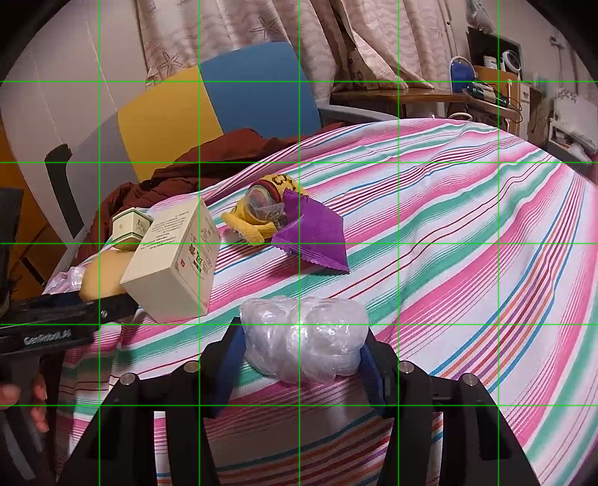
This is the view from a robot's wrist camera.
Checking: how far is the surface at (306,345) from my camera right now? 9.3 cm
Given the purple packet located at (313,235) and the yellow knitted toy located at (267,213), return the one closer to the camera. the purple packet
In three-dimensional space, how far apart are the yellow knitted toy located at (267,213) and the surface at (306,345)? 11.5 cm
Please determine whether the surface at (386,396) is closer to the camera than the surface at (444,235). yes
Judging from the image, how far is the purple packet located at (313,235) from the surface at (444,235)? 10.6 cm
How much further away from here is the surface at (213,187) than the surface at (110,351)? 18.1 cm
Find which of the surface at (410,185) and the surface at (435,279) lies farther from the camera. the surface at (410,185)
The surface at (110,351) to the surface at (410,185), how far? 33.8 cm
